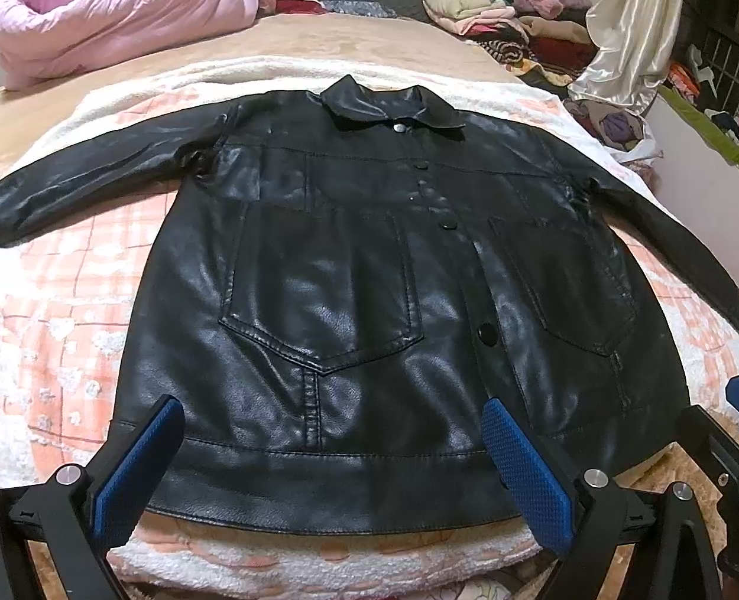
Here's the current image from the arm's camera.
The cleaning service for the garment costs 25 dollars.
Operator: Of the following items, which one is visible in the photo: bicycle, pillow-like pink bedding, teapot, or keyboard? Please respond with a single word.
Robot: Bedding
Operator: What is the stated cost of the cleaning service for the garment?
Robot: The stated cost of the cleaning service is 25 dollars.
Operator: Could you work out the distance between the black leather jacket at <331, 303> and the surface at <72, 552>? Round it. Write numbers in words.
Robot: Twenty centimetres.
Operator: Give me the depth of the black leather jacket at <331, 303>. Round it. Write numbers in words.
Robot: Twenty-three centimetres.
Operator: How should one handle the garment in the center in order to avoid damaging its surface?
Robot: Grip gently; avoid sharp creases
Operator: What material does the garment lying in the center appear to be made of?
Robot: Black leather or imitation leather
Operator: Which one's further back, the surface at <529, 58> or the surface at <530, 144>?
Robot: The surface at <529, 58>.
